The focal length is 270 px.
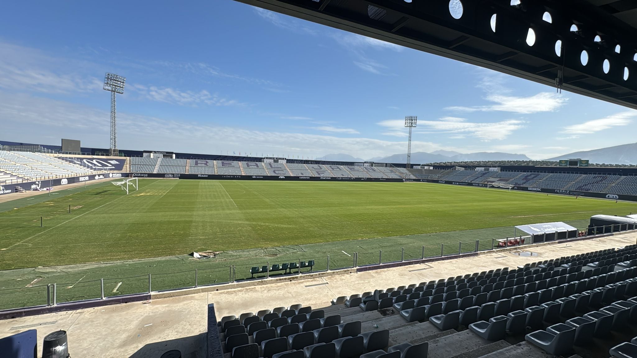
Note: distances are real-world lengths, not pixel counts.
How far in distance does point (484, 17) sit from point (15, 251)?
23515 millimetres

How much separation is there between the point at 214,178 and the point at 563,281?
7993 cm

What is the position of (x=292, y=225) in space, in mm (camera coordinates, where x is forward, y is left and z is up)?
(22969, 2188, -3992)

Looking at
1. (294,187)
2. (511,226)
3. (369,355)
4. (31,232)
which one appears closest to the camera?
(369,355)

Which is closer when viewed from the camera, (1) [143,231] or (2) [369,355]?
(2) [369,355]

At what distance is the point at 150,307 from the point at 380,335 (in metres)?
8.00

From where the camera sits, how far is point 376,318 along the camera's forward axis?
668 centimetres

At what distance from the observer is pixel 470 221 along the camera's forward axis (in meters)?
26.6

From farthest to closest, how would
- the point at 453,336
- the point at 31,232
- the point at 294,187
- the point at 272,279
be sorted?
the point at 294,187 > the point at 31,232 > the point at 272,279 > the point at 453,336

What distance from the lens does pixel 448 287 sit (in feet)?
25.7

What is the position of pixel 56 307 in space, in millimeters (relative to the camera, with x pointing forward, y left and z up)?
(8500, 8269, -4049)

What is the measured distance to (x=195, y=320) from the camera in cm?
808

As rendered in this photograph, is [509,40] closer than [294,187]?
Yes

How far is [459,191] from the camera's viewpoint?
6194 cm

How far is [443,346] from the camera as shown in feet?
14.8

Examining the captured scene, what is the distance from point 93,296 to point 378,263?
1200cm

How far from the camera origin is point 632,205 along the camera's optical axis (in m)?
44.1

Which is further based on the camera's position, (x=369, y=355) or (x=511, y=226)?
(x=511, y=226)

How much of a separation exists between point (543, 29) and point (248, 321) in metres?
9.24

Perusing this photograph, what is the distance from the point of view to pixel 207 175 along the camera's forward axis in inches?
3140

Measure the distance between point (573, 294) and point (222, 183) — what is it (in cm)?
6411

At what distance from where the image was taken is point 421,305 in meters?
6.62

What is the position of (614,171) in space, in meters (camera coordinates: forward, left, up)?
(66.44, -72.92, 1.88)
